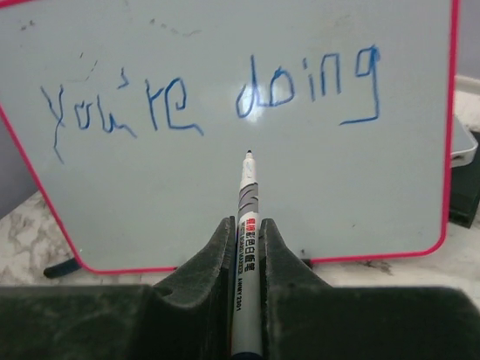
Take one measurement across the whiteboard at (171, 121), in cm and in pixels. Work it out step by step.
Real size ~ 42.1 cm
Opposite edges: (5, 121), (450, 121)
Size in the image = 450 - 5 = 445 px
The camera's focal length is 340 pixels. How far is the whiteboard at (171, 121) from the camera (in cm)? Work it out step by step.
Depth = focal length * real size / size in the image = 340 * 42.1 / 445 = 32.2 cm
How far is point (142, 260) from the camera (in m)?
0.399
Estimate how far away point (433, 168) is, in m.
0.301
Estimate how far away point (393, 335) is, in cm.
3.1
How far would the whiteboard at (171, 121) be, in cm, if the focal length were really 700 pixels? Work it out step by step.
Depth = focal length * real size / size in the image = 700 * 42.1 / 445 = 66.2 cm
